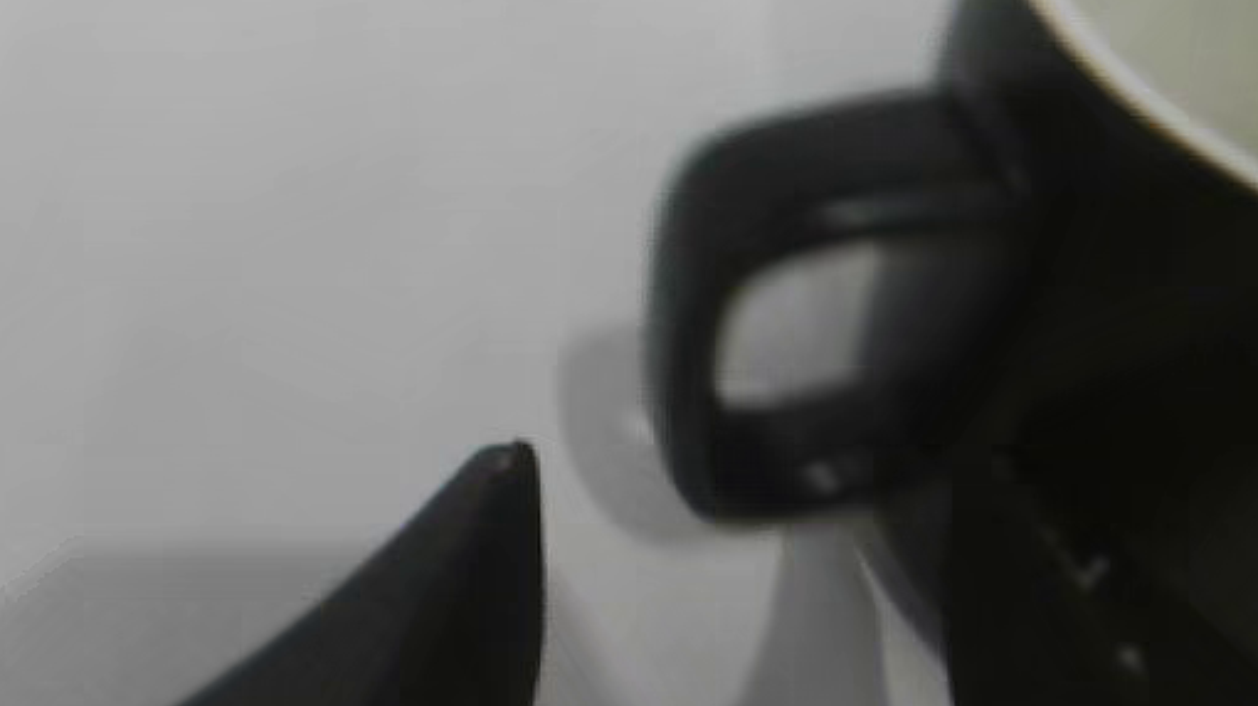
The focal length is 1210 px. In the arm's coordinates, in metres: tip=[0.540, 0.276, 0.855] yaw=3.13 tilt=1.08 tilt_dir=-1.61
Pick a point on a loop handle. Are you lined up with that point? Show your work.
Loop handle: at (780, 309)
Spot straight below the gripper: (730, 660)
Offset right in the image ≈ 0.007 m
Offset up in the image ≈ 0.050 m
Image right, in the arm's axes = (cos(yaw), sin(yaw)) = (cos(3.13), sin(3.13)) = (-1.000, 0.012)
Image up, in the arm's axes = (-sin(yaw), cos(yaw)) = (-0.012, -1.000)
Move = offset right × image right + offset up × image up = 0.007 × (-1.000, 0.012) + 0.050 × (-0.012, -1.000) = (-0.008, -0.050) m
New position = tip + move = (0.540, 0.276) + (-0.008, -0.050) = (0.532, 0.226) m
Length of the move = √((-0.008)² + (-0.050)²) = 0.051 m
Lined up (within 0.02 m)? 0.051 ≥ 0.02, so no
